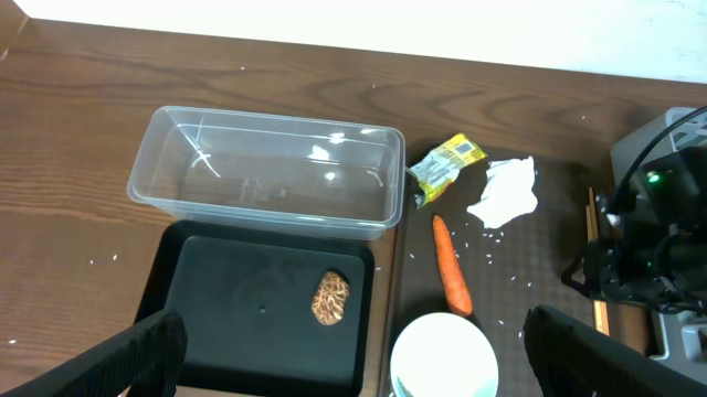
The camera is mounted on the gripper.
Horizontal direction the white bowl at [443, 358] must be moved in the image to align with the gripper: left.
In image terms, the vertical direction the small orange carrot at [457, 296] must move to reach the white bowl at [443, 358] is down.
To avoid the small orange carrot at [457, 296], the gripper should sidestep left.
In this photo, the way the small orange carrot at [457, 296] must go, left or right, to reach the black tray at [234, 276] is left.
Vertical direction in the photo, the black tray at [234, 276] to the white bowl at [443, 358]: down.
